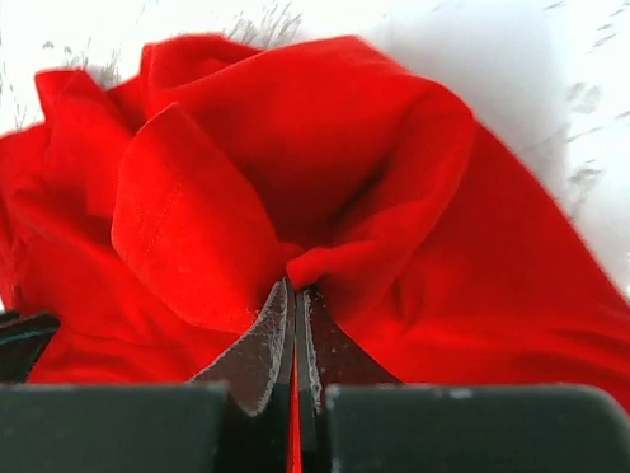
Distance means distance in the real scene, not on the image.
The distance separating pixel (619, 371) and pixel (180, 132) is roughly 0.171 m.
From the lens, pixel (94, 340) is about 0.300 m away.
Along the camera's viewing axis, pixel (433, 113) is 0.169 m out.
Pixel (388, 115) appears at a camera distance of 0.169 m.
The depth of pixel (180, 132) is 0.150 m.
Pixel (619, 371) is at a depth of 0.178 m.
